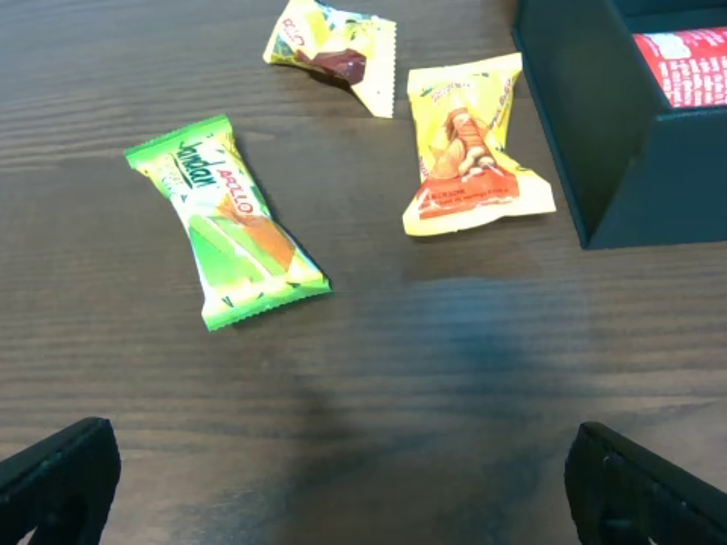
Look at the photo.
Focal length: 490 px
Prompt: A caption banner slides in from one edge of the photo. From which edge, bottom or top, must it come to cover the green packet located at [259, 273] before the crinkly yellow snack packet located at [329, 40]?
(A) top
(B) bottom
Response: B

Prompt: If the image is revealed gradually from the bottom up, which of the green packet located at [259, 273] or the crinkly yellow snack packet located at [329, 40] appears last?
(A) the green packet
(B) the crinkly yellow snack packet
Response: B

